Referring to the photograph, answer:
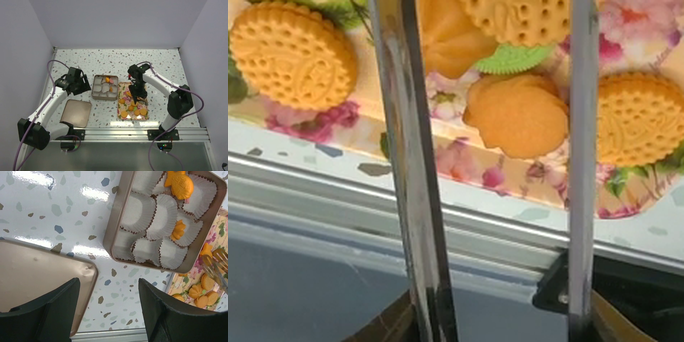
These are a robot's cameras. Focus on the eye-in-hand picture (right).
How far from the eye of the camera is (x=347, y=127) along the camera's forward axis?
0.260 meters

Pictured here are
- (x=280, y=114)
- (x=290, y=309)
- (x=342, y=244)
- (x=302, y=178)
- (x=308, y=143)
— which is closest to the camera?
(x=280, y=114)

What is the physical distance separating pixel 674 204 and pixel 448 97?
13.0 cm

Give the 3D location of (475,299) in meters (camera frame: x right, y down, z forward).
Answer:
(0.014, 0.092, 0.400)

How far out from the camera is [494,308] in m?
0.407

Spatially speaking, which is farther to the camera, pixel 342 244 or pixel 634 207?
pixel 342 244

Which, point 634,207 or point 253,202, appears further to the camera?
point 253,202

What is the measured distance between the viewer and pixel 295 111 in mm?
256

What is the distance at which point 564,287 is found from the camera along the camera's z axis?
13.84 inches

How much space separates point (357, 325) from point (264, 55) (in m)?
0.299

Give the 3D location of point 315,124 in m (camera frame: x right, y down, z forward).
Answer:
(-0.061, -0.020, 0.258)

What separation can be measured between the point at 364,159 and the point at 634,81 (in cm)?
14.4

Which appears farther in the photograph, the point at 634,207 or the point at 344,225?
the point at 344,225

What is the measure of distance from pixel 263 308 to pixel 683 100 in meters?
0.380

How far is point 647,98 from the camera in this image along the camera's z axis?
0.208 metres

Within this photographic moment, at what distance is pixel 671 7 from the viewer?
0.623ft

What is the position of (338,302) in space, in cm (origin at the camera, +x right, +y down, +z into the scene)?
(-9.0, 10.1, 43.8)

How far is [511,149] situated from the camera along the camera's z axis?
0.236m

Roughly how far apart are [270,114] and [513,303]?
21.9 centimetres

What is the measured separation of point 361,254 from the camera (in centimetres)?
37.0

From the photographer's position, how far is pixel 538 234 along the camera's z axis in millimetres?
322

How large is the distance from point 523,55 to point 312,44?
76 millimetres

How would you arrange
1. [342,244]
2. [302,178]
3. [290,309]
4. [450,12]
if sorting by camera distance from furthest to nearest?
[290,309], [342,244], [302,178], [450,12]
